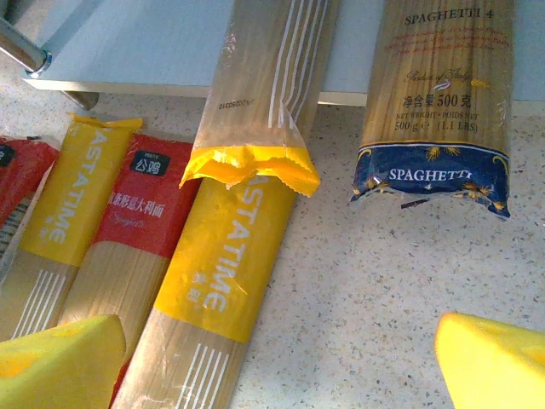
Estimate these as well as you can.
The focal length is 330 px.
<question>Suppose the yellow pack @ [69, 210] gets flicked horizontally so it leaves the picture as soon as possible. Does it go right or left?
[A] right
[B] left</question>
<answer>B</answer>
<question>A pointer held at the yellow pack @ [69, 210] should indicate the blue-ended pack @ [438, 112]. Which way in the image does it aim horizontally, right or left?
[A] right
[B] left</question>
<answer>A</answer>
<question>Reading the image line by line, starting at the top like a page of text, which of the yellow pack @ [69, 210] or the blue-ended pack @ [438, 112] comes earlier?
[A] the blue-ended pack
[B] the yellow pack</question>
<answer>A</answer>
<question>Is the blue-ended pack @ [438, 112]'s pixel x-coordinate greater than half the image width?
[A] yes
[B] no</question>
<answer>A</answer>
